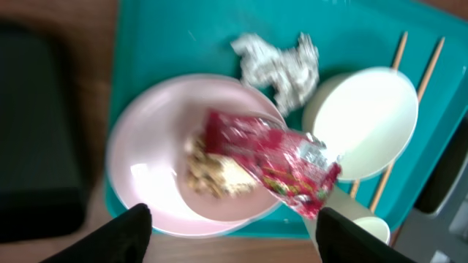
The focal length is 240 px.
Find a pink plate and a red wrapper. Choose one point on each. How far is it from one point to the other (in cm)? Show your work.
Pink plate: at (163, 116), depth ≈ 22.5 cm
Red wrapper: at (283, 156), depth ≈ 21.5 cm
Offset in the image plane ≈ 11.7 cm
Depth offset = 22.5 − 21.5 = 1.0 cm
Total distance = √(offset in the image plane² + depth offset²) = √(11.7² + 1.0²) = 11.7 cm
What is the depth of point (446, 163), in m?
0.33
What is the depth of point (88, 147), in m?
0.23
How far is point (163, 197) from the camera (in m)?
0.26
